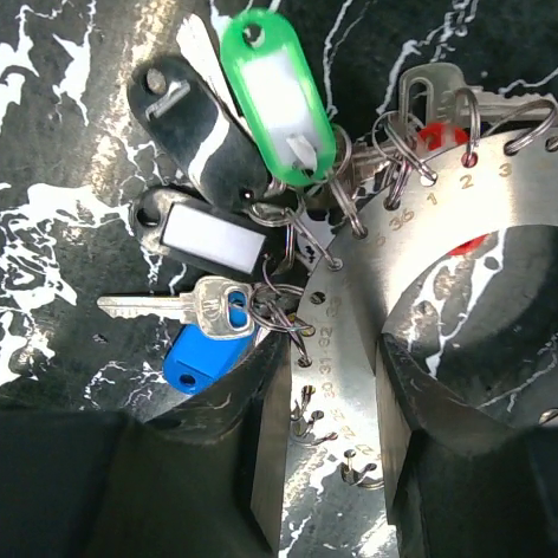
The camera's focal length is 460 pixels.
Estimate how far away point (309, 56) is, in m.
0.130
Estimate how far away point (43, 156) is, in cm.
13.3
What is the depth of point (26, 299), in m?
0.153
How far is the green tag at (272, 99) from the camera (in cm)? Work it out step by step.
Real size ≈ 2.1 cm
Endpoints: (241, 111), (315, 83)
Size in pixels = √((315 - 241)² + (111 - 83)²) = 79 px
Distance = focal length × real size / size in pixels = 460 × 2.1 / 79 = 12.2 cm
